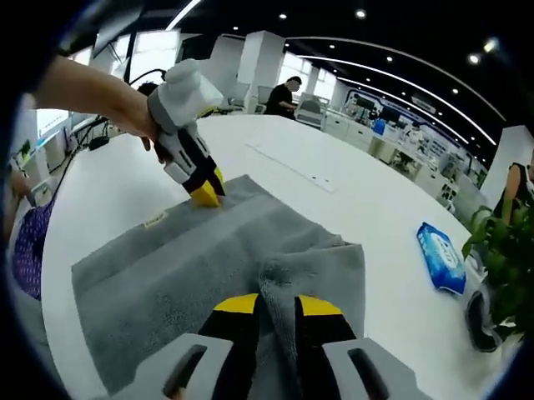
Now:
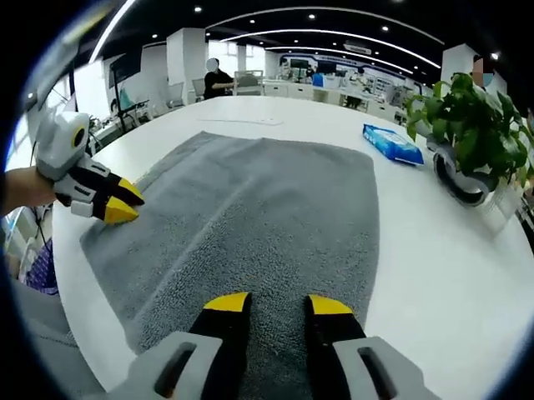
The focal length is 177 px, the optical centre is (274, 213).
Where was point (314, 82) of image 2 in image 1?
[375, 127]
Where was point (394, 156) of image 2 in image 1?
[441, 283]
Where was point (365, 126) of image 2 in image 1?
[424, 225]
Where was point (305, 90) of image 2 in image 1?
[365, 134]
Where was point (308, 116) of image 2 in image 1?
[366, 183]
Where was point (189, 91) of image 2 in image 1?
[253, 95]
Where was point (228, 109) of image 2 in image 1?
[281, 139]
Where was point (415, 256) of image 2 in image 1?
out of view
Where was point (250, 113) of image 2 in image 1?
[304, 157]
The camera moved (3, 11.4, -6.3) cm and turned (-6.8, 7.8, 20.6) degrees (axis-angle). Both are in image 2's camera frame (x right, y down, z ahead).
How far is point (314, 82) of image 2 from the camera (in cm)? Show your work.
In image 1: (375, 127)
Lens distortion: too large to triangulate
Estimated depth: about 238.5 cm
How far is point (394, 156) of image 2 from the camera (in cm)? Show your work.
In image 1: (441, 283)
Lens distortion: too large to triangulate
Estimated depth: about 29.8 cm
